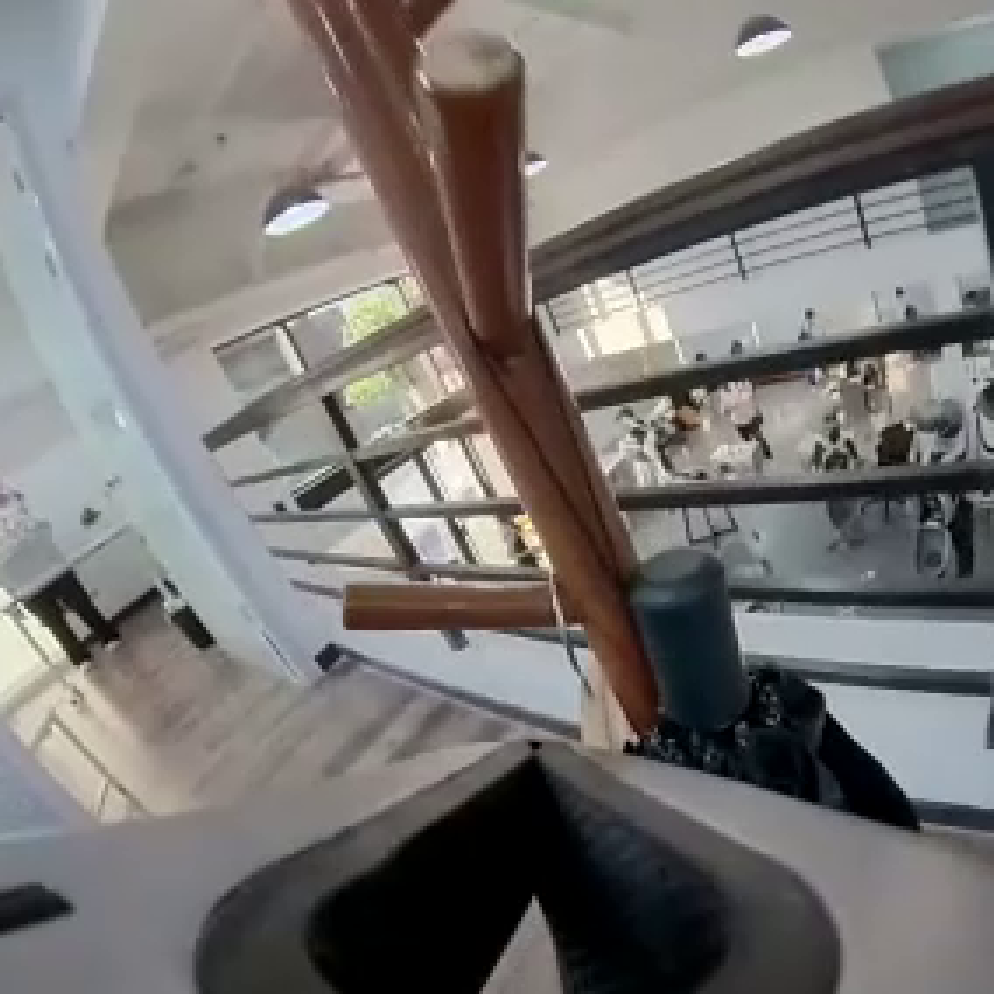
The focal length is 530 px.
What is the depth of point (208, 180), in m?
3.969
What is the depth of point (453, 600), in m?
0.200
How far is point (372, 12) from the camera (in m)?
0.126
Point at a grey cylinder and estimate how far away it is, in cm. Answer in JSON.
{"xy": [684, 610], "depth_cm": 17.1}
